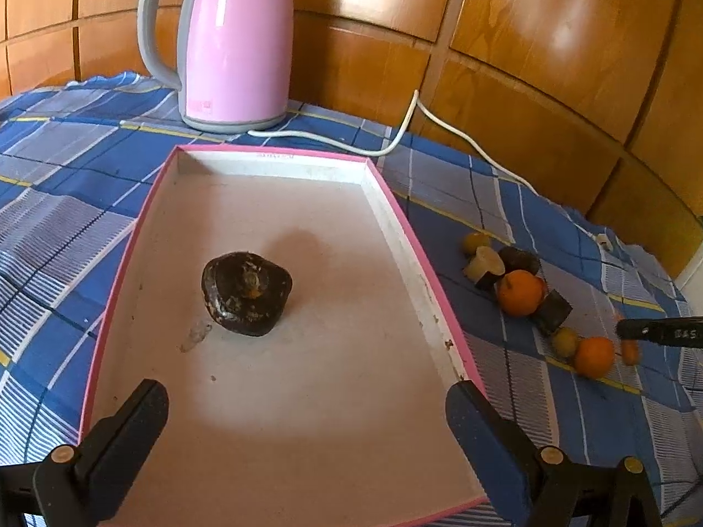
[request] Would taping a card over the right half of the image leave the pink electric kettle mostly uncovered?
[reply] yes
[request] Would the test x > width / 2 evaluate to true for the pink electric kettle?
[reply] no
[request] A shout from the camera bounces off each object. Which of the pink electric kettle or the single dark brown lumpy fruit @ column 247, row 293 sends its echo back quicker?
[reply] the single dark brown lumpy fruit
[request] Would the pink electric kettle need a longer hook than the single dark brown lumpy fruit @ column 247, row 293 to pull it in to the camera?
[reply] yes
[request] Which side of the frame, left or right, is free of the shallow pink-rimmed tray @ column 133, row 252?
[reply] right
